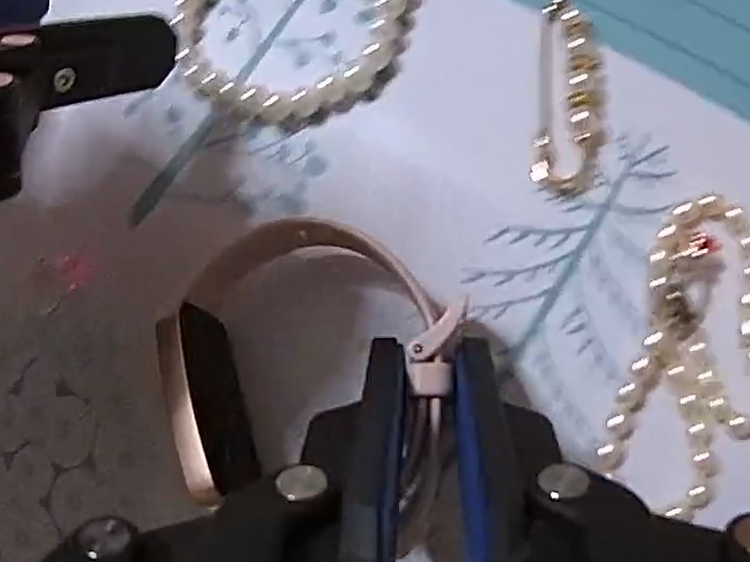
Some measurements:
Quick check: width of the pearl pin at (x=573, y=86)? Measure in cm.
1.6 cm.
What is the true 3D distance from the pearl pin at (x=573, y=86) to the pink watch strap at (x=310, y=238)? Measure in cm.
7.3 cm.
